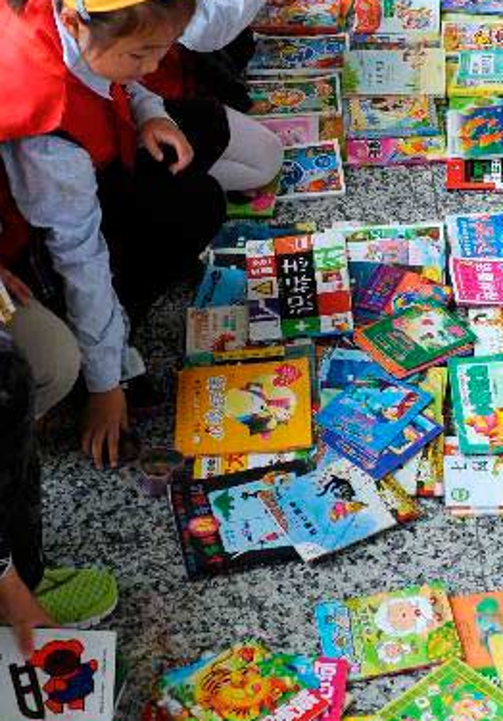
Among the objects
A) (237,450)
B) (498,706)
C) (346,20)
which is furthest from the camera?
(346,20)

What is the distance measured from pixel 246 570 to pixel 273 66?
1.34 meters

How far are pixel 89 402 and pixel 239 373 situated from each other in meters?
0.26

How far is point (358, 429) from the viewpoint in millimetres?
2211

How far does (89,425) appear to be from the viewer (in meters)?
2.25

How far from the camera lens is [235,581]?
6.73ft

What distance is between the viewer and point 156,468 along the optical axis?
2.22 m

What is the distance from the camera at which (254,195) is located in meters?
2.68

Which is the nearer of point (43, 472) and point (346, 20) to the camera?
point (43, 472)

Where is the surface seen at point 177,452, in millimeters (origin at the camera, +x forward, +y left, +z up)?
(2244, 119, -150)

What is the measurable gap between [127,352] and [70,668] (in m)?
0.59

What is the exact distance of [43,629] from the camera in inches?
73.7

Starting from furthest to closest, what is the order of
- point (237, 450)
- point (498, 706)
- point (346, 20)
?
point (346, 20) > point (237, 450) > point (498, 706)

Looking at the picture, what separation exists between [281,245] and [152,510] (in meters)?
0.61

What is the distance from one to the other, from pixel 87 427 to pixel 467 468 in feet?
2.05

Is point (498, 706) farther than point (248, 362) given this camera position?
No

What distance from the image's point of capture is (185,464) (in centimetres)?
222

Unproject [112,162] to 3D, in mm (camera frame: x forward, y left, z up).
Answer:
(2256, 230, 329)

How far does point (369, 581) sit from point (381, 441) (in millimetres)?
261

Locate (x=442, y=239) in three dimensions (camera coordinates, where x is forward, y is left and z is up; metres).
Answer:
(2.52, -0.36, 0.23)

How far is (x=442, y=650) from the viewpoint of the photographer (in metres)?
1.89

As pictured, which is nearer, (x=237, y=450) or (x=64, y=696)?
(x=64, y=696)

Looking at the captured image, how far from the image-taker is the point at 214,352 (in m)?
2.39
